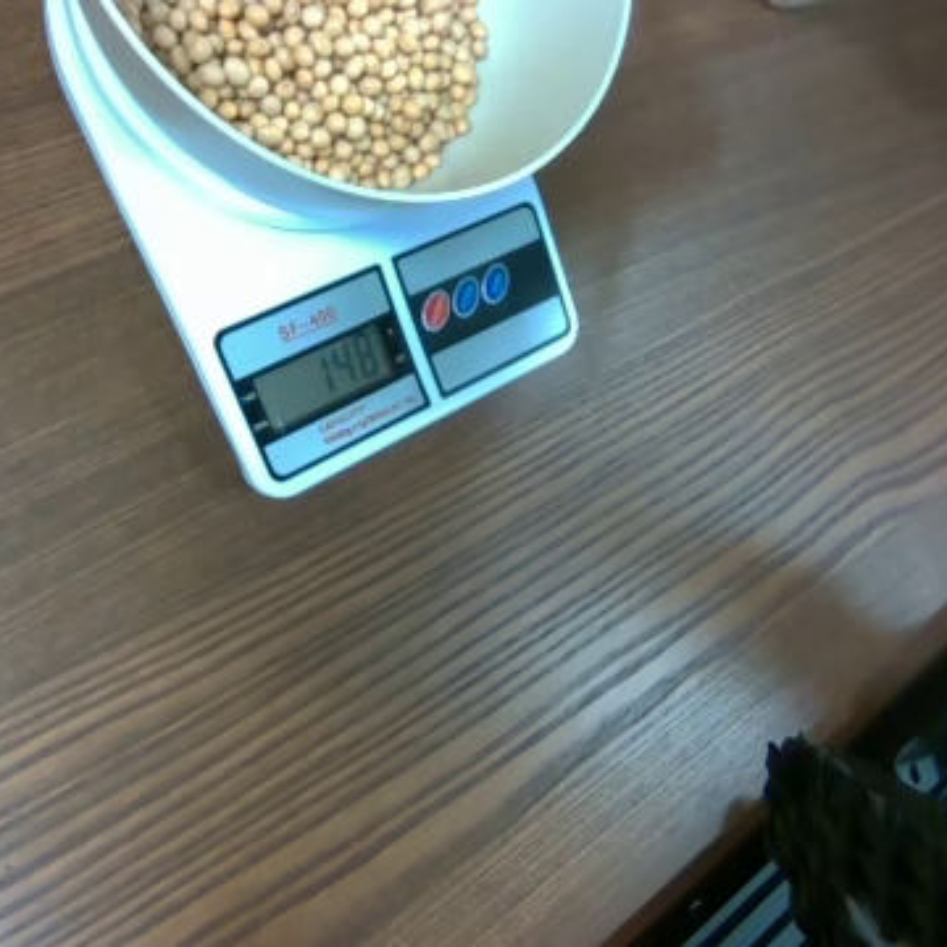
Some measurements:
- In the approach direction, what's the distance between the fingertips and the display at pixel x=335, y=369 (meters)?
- approximately 0.216m
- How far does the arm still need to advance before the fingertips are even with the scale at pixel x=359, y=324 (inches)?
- approximately 8.9in
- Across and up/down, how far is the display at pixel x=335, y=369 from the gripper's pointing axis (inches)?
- 0.8in to the left, then 1.1in down
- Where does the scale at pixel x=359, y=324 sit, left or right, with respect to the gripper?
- left
